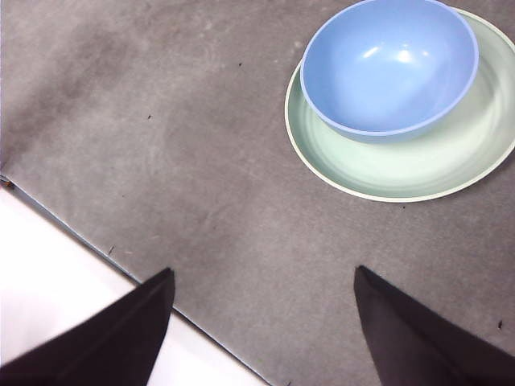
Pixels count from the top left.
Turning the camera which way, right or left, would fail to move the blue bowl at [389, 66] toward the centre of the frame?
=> left
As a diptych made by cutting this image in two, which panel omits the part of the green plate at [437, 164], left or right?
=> left
